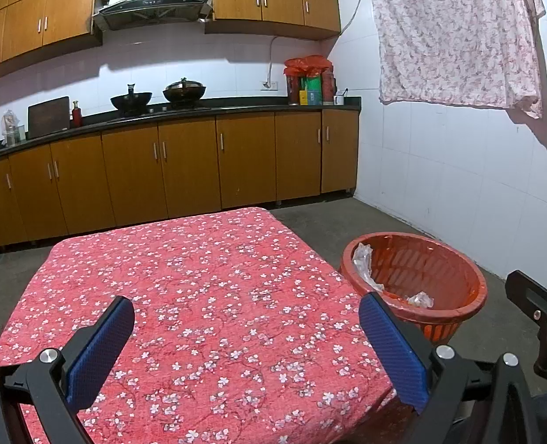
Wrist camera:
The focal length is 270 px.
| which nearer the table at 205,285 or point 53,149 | the table at 205,285 |
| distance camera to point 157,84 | 1.84 meters |
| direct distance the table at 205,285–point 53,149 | 1.64 meters |
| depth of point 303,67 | 2.03 meters |
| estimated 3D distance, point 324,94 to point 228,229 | 2.01 meters |
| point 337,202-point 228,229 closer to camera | point 228,229 |
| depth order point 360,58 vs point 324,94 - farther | point 324,94 |
